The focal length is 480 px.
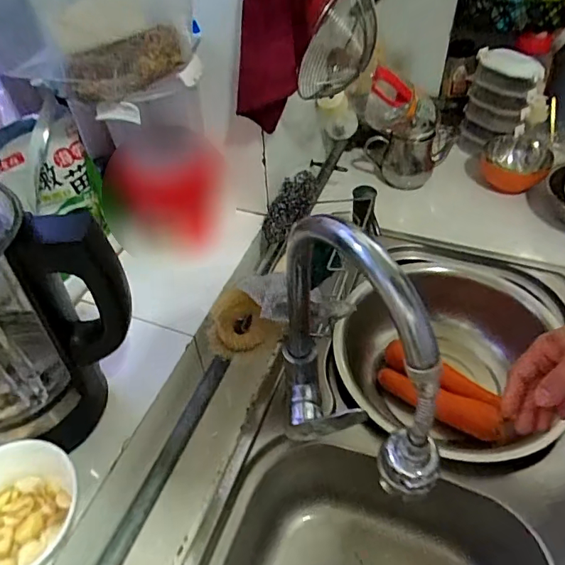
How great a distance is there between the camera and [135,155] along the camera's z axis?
61.8 centimetres

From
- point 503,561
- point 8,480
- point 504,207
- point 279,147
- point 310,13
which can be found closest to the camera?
point 8,480

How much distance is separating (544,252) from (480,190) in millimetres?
177

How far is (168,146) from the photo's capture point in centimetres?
62.4

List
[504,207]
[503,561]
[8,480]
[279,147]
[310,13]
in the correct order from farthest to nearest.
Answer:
[504,207] → [279,147] → [503,561] → [310,13] → [8,480]

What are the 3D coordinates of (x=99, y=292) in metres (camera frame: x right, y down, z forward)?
(-0.146, 0.008, 0.380)

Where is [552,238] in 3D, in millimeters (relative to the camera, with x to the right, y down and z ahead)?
(538, -89, 949)

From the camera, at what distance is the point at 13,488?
0.440 meters

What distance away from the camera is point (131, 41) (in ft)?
1.493

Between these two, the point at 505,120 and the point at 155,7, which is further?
the point at 505,120

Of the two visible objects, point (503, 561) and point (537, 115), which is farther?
point (537, 115)

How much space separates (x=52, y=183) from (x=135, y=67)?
180 mm

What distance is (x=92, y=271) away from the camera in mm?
365

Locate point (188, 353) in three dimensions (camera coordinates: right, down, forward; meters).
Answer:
(-0.112, 0.084, 0.571)

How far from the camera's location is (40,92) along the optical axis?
0.512 metres

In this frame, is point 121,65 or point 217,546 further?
point 217,546

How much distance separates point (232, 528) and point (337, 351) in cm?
26.9

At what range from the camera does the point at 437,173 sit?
3.277 feet

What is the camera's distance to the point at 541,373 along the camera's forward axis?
0.467 metres

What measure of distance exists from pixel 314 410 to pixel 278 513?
0.236m

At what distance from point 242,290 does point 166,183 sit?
0.210 meters

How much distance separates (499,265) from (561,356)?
0.344m

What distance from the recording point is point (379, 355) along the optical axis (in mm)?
755
